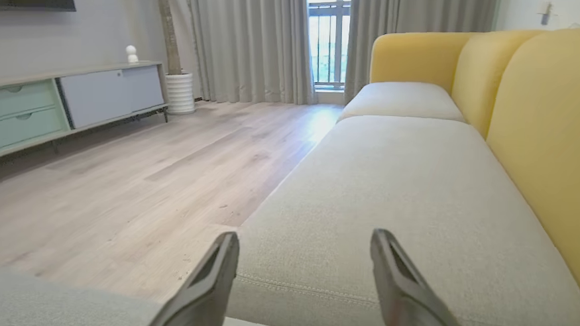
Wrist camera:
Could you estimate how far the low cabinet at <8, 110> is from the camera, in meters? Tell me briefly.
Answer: Roughly 1.82 m.
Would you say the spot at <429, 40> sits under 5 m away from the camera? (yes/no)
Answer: Yes
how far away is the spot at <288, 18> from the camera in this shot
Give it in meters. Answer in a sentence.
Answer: The depth is 3.52 m.
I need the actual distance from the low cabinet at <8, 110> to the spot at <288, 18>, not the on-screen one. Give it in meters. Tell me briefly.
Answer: Looks like 2.54 m.
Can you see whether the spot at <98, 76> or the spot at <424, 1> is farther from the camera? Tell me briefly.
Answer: Farther: the spot at <424, 1>
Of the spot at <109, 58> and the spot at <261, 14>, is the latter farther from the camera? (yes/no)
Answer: Yes
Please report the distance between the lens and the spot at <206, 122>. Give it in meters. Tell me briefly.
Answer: About 2.97 m.
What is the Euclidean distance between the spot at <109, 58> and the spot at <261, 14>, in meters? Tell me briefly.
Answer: About 1.55 m apart.
